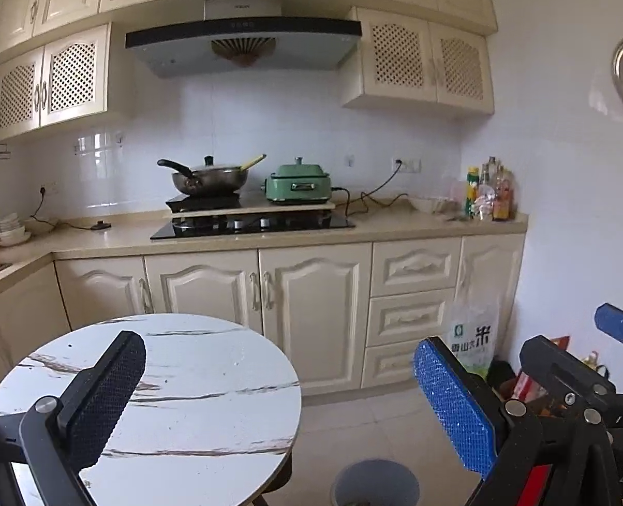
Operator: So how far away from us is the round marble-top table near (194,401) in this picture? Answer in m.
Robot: 0.386 metres
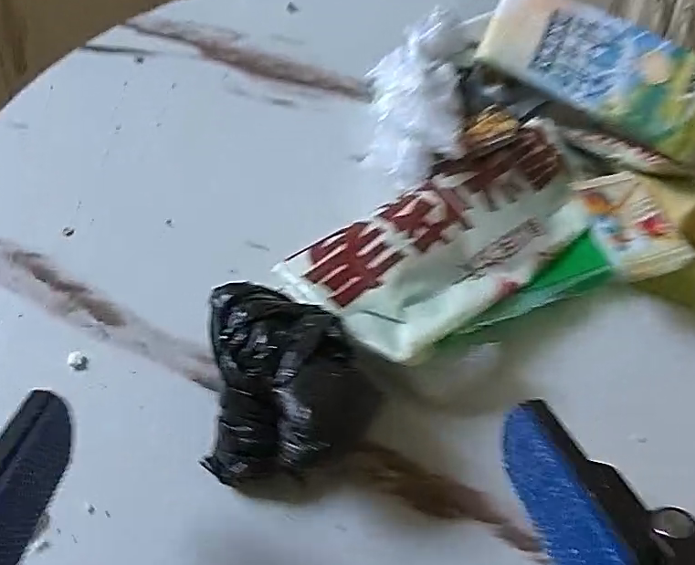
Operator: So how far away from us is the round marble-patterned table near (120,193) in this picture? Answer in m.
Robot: 0.263 metres
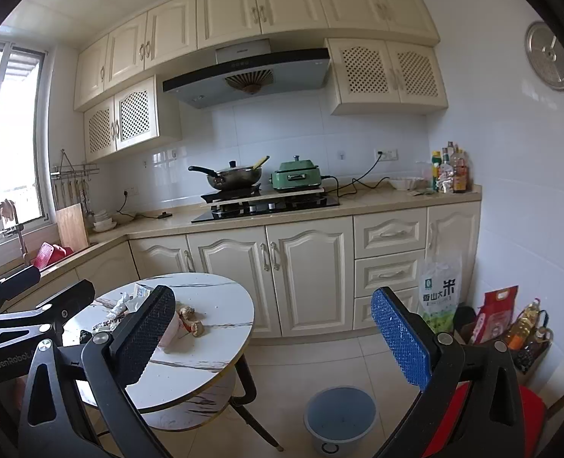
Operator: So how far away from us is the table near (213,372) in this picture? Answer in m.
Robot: 0.331 metres
